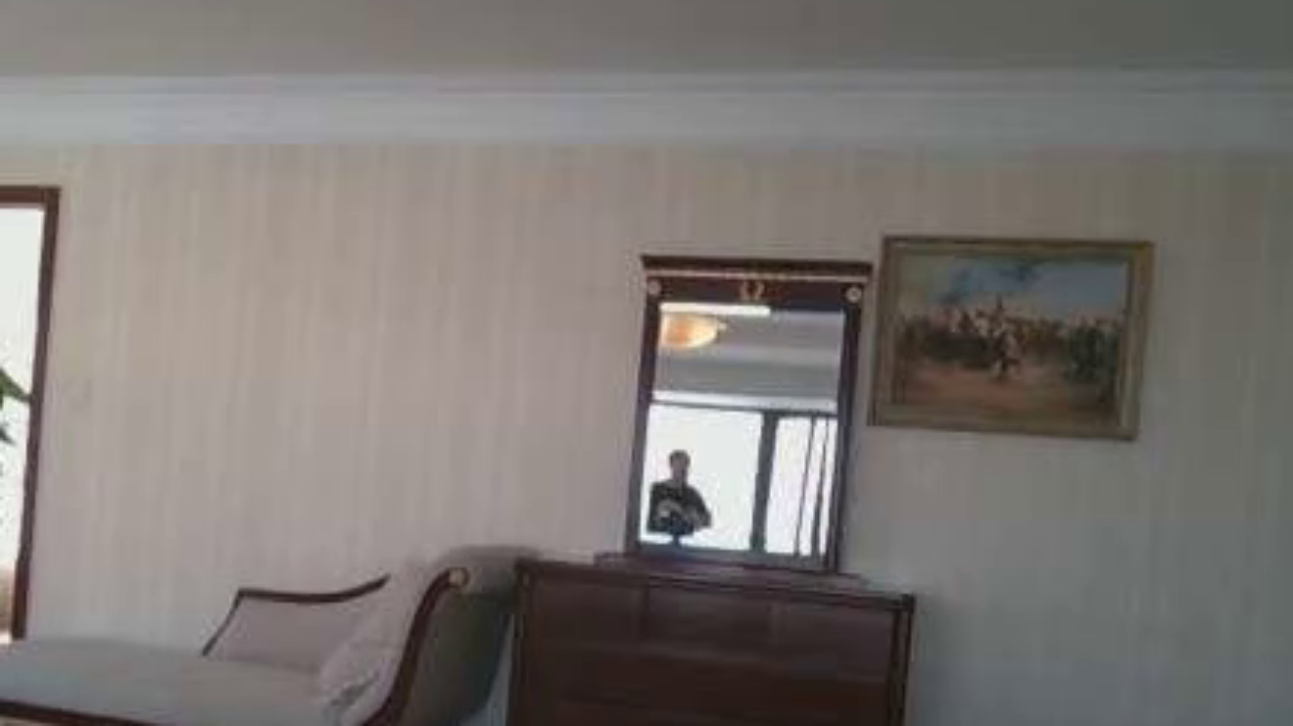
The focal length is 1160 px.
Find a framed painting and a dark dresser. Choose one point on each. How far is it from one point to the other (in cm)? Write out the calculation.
Framed painting: pixel (1009, 336), depth ≈ 355.8 cm
Dark dresser: pixel (712, 674), depth ≈ 330.3 cm
Gap across the image ≈ 137.7 cm
Depth gap = 355.8 − 330.3 = 25.5 cm
Straight-line distance = √(gap across the image² + depth gap²) = √(137.7² + 25.5²) = 140.0 cm
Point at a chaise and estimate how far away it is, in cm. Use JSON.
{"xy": [180, 686], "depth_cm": 353.8}
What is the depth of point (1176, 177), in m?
3.453
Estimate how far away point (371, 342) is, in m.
4.059
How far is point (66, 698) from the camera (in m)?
3.543
